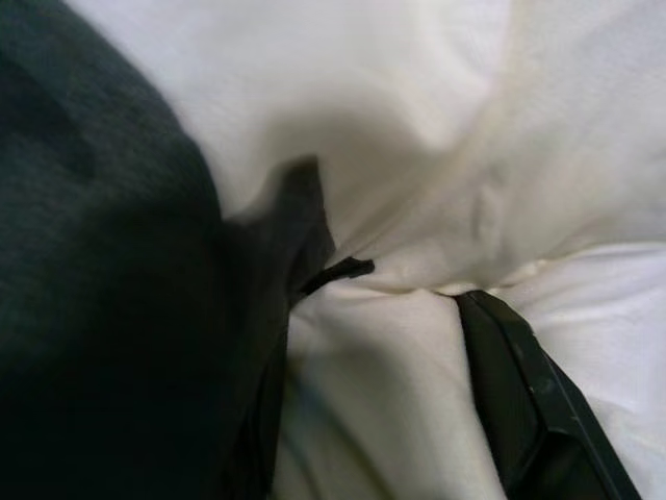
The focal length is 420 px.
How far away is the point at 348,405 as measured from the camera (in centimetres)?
8.8

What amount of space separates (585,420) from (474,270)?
34 mm

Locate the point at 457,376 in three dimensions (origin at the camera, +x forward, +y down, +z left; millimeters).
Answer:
(80, 25, -24)

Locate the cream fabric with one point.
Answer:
(416, 188)

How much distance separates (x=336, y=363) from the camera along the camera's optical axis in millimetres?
88

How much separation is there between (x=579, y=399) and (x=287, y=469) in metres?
0.05

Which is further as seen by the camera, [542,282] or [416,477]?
[542,282]

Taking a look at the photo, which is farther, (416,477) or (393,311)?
(393,311)

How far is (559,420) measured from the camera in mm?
67

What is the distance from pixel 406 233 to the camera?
0.09 m

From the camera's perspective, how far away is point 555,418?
0.219 ft

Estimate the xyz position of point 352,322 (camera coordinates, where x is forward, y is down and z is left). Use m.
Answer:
(0.093, 0.017, -0.004)

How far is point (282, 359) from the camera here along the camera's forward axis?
7.7 centimetres

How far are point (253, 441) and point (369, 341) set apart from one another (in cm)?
3.2

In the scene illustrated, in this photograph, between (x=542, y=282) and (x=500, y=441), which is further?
(x=542, y=282)

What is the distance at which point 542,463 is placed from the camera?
0.238 feet

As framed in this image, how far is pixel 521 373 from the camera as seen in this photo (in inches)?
2.70
